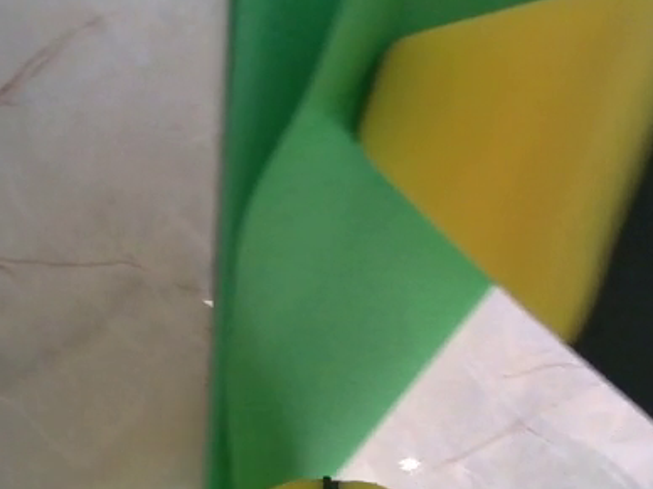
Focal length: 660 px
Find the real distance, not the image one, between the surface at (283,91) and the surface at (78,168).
0.026m
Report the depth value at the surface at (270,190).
0.085m
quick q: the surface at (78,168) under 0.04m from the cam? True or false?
false
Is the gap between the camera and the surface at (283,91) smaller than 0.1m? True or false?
true
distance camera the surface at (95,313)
0.076m
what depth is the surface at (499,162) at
0.068m
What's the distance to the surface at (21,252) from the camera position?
0.069m
